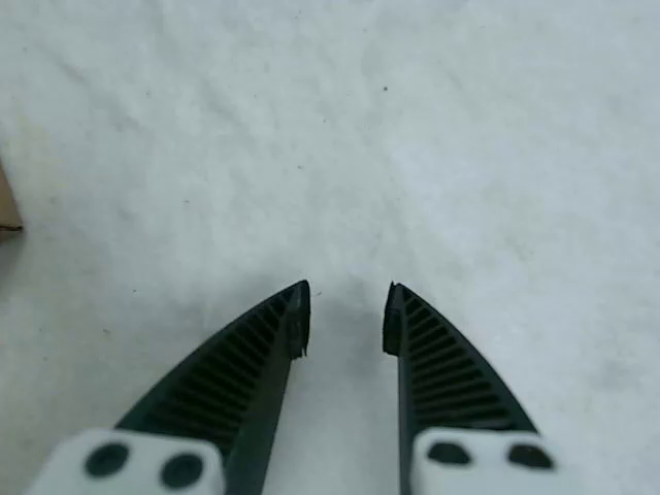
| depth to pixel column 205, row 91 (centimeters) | 15.1 |
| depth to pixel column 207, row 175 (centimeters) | 14.9 |
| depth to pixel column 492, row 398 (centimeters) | 9.0 |
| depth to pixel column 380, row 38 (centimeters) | 14.9 |
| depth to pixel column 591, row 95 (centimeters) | 14.5 |
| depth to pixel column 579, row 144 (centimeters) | 14.4 |
